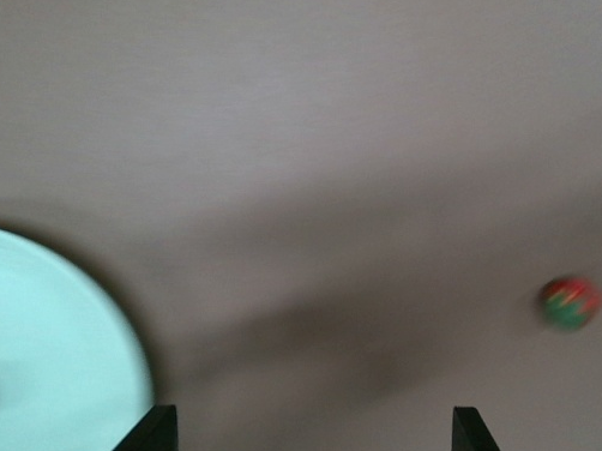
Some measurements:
Centering the tool tip on the pale mint-green plate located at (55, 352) calls for a sideways translation of 15.4 cm to the left.
Only counting the approach direction, the pale mint-green plate is forward of the fingertip plane by 9.6 cm.
